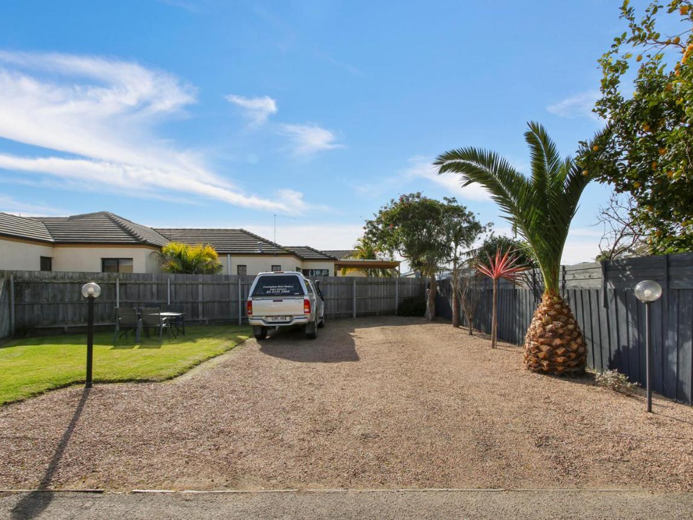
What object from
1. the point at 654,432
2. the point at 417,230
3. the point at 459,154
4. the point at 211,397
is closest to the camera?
the point at 654,432

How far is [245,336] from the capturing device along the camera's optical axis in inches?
533

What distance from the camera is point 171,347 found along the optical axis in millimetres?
10965

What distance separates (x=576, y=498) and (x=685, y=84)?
5477mm

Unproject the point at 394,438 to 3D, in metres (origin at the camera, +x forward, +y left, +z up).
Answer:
(4.90, -0.53, -1.98)

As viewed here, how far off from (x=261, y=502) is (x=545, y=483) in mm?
2428

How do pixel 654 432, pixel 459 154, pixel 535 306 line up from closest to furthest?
pixel 654 432 → pixel 459 154 → pixel 535 306

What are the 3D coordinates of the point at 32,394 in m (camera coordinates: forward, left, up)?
(6.36, 4.41, -1.90)

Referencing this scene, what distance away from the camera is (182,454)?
4555mm

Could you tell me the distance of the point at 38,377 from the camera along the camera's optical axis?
23.6 feet

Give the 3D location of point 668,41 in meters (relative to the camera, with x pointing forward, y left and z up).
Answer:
(6.41, -4.76, 3.22)

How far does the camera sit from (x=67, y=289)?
1417 cm

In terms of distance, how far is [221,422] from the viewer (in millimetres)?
5548

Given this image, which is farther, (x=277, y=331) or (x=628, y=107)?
(x=277, y=331)

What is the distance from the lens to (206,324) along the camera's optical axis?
16475mm

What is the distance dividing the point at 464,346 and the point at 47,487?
9.42 m

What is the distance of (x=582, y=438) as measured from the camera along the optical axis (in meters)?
4.84

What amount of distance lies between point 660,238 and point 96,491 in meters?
9.09

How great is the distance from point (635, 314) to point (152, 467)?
7007 mm

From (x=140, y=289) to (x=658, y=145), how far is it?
15026 mm

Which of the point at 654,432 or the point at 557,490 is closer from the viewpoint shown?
the point at 557,490

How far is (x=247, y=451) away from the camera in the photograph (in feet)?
15.2

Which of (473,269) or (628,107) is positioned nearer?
(628,107)
